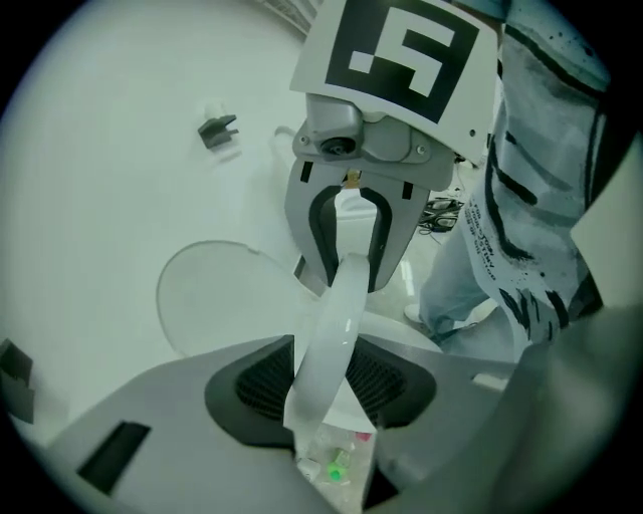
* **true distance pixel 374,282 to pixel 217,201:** 735 mm
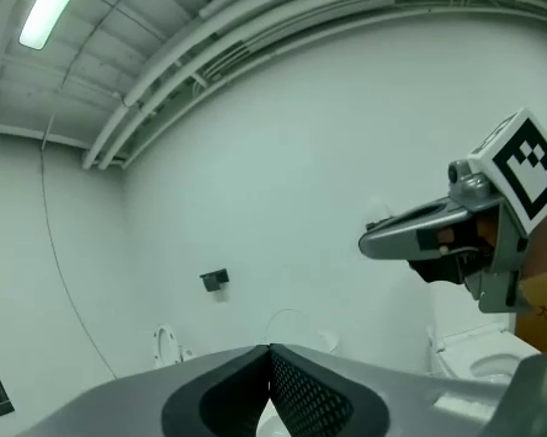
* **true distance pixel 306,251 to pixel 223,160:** 953 mm
